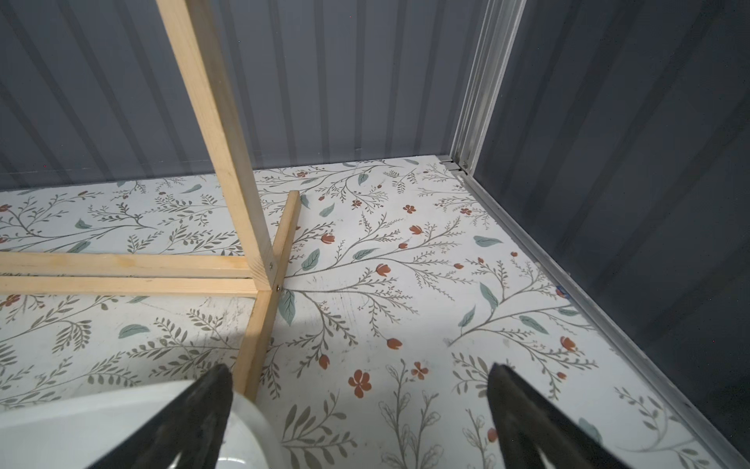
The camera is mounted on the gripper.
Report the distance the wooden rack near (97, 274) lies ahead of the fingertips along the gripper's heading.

about 11.3 cm

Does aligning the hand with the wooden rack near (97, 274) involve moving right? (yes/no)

no

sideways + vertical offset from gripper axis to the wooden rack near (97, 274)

left by 21.9 cm, down by 3.8 cm

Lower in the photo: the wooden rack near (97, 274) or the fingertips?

the fingertips

